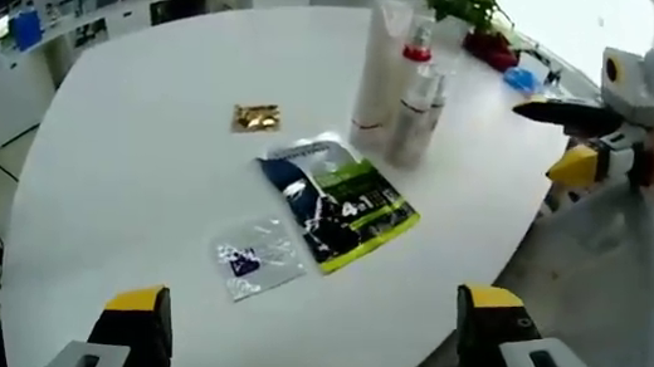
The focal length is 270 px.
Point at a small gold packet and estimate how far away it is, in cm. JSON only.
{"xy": [250, 118], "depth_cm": 35.3}
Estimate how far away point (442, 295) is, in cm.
19.6
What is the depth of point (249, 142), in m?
0.318
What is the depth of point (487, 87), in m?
0.586
